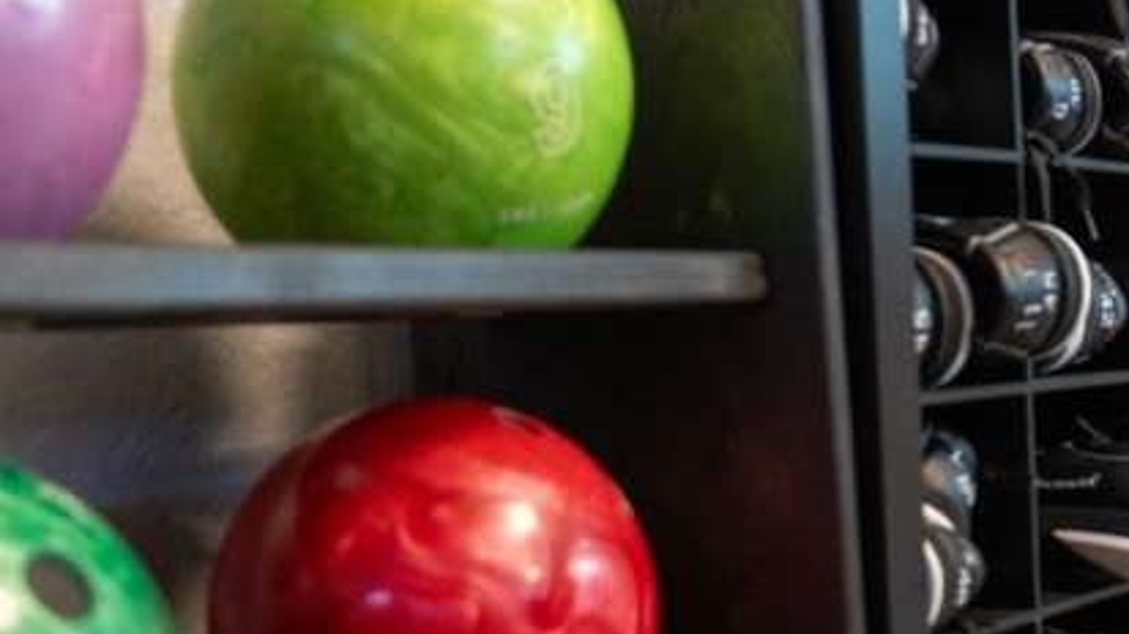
Prompt: Give me the range from the camera to the shoe cubby seen at (963, 42). Give it in centimeters. Number only.
Response: 187

Prompt: Camera-to-point at (299, 94) range (centimeters)? Number only.
Response: 143

Prompt: For the log: distance between the shoe cubby seen at (963, 42) and the green marbled bowling ball seen at (405, 64) (centimeters)? Number only.
Response: 57

Prompt: Depth-wise, the point at (225, 69) or the point at (1105, 632): which comes first?
Response: point at (225, 69)

Prompt: what depth is the green marbled bowling ball seen at (405, 64) at
Give it in centimeters. Number only.
Response: 142

Prompt: Please report the distance between the lens and the point at (791, 170). Give it in centimeters. Number only.
Response: 157

Prompt: Quick check: how far is the point at (791, 170) from the point at (1105, 632) (centimeters)? Number only.
Response: 60

